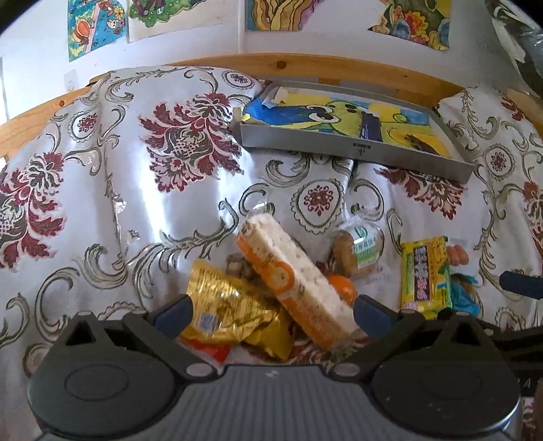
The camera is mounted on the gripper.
Q1. Estimate the camera's range to point (135, 373).
A1. 5.2 cm

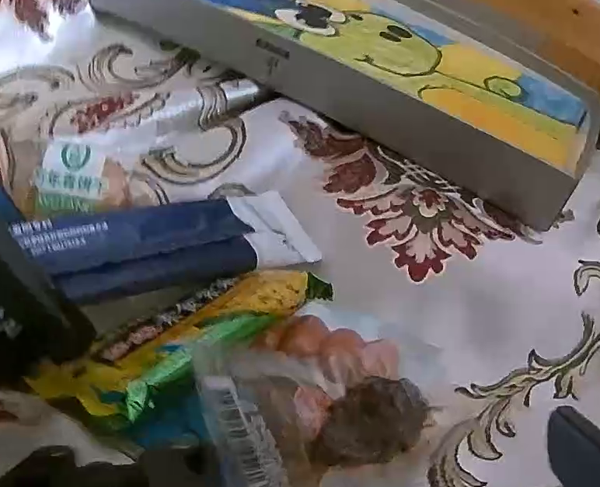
Q2. Estimate the camera's range to point (302, 28).
A2. 43.5 cm

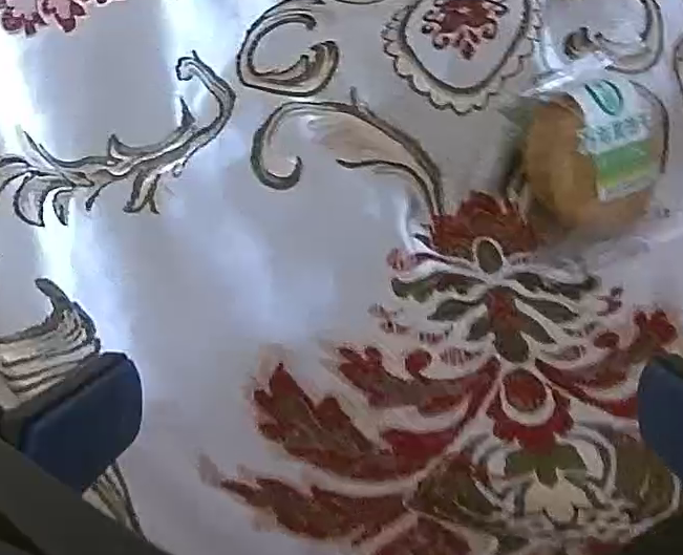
Q3. Estimate the camera's range to point (500, 3).
A3. 28.0 cm

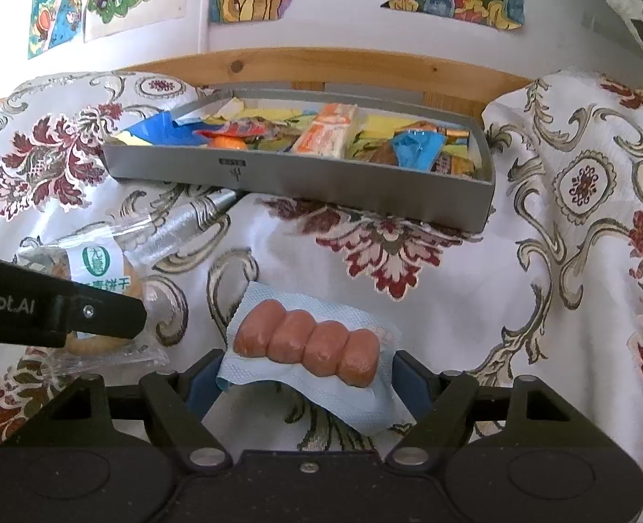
Q4. Estimate the camera's range to point (41, 403).
A4. 13.1 cm

